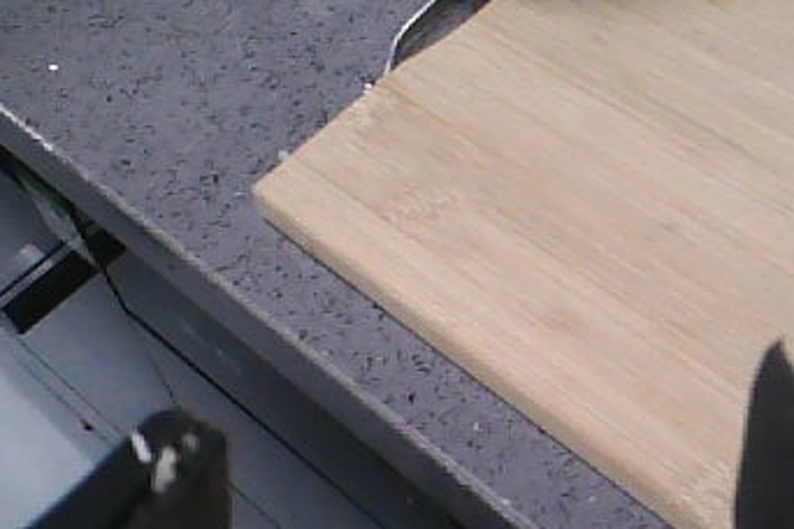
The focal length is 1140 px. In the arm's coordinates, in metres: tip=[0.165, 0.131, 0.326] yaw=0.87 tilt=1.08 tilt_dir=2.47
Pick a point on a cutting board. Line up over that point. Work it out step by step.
Cutting board: at (762, 203)
Where the gripper would land: below the image
Offset right in the image ≈ 0.088 m
Offset up in the image ≈ 0.192 m
Image right, in the arm's axes = (cos(yaw), sin(yaw)) = (cos(0.87), sin(0.87)) = (0.645, 0.764)
Image up, in the arm's axes = (-sin(yaw), cos(yaw)) = (-0.764, 0.645)
Move = offset right × image right + offset up × image up = 0.088 × (0.645, 0.764) + 0.192 × (-0.764, 0.645) = (-0.090, 0.191) m
Target = tip + move = (0.165, 0.131) + (-0.090, 0.191) = (0.075, 0.322) m
Length of the move = √((-0.090)² + 0.191²) = 0.211 m
Lined up before moving (within 0.02 m)? 0.211 ≥ 0.02, so no
